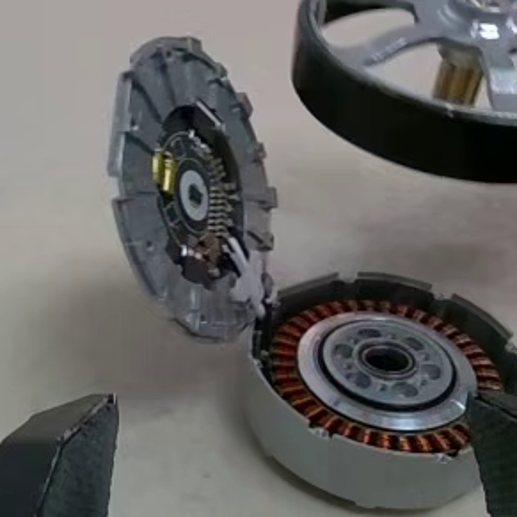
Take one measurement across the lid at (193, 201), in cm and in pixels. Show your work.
Physical span ≈ 7.2 cm
Edges: (153, 39), (228, 339)
Span in pixels = √((228 - 153)² + (339 - 39)²) = 309 px
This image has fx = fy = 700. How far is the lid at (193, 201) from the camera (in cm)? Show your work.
Depth = focal length × physical span / span in pixels = 700 × 7.2 / 309 = 16.3 cm
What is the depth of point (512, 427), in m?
0.088
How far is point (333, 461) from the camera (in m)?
0.175
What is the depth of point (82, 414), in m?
0.092
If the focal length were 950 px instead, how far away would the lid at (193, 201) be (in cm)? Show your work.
Depth = focal length × physical span / span in pixels = 950 × 7.2 / 309 = 22.1 cm
